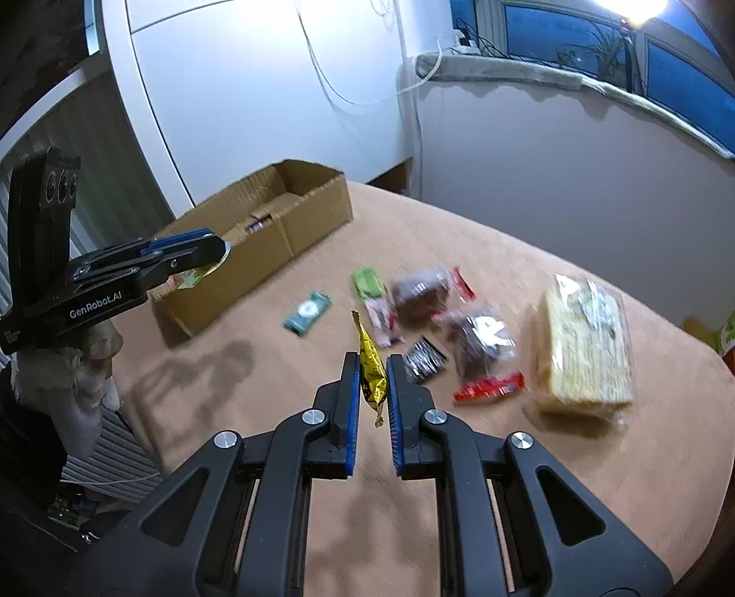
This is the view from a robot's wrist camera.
Question: Which object, the point at (256, 260) or the point at (340, 75), has more distance to the camera?
Answer: The point at (340, 75).

Question: What's the distance from my viewpoint to the point at (342, 406)?
Answer: About 0.083 m.

Question: i need the depth for the point at (262, 398)
Answer: About 0.207 m.

Question: Farther one, the point at (481, 127) or the point at (567, 329)?
Answer: The point at (481, 127).

Question: What is the Euclidean distance between the point at (342, 406) and the point at (262, 398)?
Answer: About 0.155 m.

